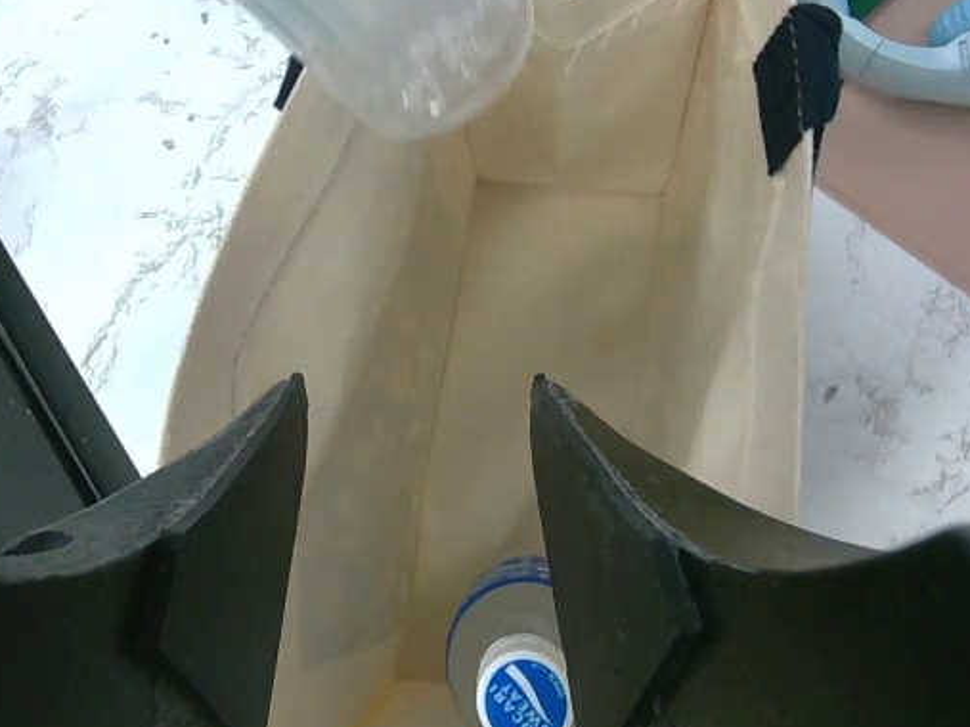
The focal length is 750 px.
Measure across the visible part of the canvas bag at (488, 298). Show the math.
Physical size ≈ 17.3 cm
Opposite edges: (203, 298), (800, 298)
Size in pixels = 800 − 203 = 597 px
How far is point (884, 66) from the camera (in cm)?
41.0
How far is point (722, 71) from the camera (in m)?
0.26
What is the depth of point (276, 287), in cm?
25.5
